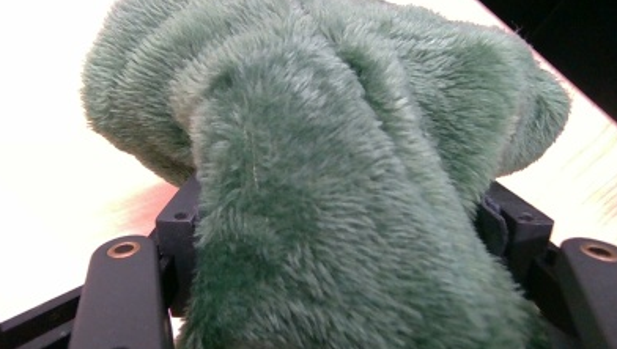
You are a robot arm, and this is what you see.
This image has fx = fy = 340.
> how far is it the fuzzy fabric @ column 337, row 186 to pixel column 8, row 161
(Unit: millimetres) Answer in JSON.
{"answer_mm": 169}
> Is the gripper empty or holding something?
Holding something
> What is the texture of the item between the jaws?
It has a soft, fuzzy, plush texture.
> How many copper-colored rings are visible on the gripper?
There are two copper-colored rings.
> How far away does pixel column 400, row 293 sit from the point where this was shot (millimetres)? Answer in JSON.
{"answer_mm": 60}
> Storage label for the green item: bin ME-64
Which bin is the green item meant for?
The green item is meant for bin ME-64.
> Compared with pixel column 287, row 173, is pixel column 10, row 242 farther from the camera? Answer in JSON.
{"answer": true}
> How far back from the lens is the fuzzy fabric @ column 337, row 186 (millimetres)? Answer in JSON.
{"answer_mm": 67}
